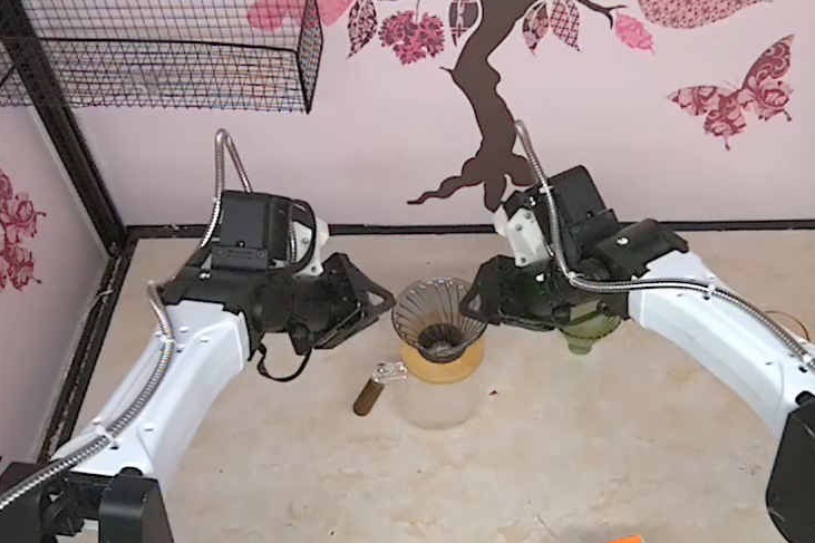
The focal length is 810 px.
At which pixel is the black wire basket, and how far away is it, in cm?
(212, 46), 81.2 cm
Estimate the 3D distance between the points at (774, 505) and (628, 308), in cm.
19.5
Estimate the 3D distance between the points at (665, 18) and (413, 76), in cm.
33.6
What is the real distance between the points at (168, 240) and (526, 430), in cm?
63.0
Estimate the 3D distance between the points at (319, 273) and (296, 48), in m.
0.237
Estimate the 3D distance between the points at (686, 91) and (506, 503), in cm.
61.1
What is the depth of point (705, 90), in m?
1.119
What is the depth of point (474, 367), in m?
0.935
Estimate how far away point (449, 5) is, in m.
1.007
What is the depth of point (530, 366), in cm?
107.5
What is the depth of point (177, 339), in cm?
58.4
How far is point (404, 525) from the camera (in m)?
0.935
